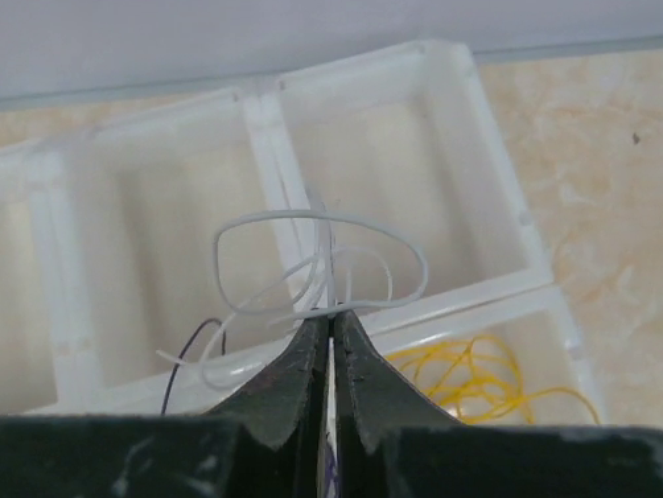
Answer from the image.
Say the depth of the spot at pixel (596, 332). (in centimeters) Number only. 32.9
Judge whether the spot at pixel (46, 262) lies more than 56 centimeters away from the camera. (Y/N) N
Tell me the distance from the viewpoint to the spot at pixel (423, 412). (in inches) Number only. 3.1
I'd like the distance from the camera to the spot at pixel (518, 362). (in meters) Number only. 0.300
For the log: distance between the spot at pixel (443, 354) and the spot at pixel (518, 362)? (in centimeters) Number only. 4.4
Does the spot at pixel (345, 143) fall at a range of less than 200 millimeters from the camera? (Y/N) N
